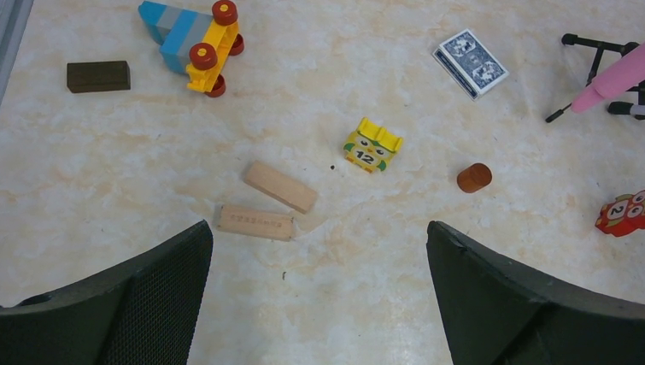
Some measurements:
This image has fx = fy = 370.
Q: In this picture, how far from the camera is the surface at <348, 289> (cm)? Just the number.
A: 38.6
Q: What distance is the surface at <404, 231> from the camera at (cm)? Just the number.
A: 42.0
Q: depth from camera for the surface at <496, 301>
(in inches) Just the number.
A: 3.6
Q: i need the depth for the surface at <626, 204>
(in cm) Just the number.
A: 44.8
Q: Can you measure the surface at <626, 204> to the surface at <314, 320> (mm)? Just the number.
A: 403
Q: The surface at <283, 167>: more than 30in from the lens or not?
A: nope
